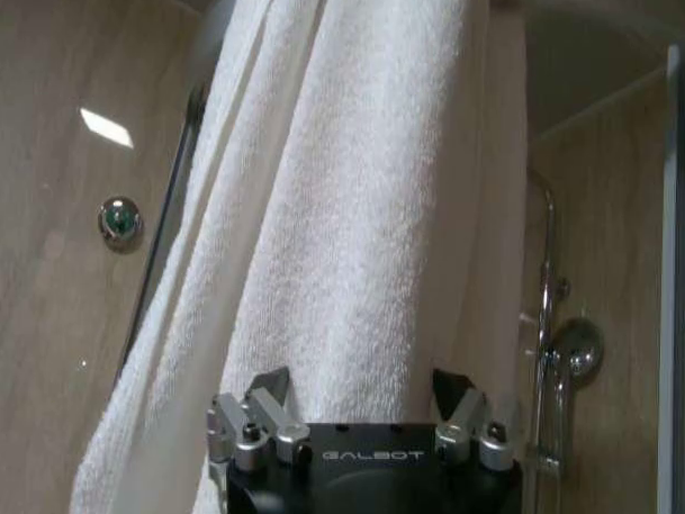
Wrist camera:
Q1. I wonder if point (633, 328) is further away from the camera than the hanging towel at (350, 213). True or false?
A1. true

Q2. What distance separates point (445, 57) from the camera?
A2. 0.234m

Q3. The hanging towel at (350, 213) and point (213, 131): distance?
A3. 0.114m

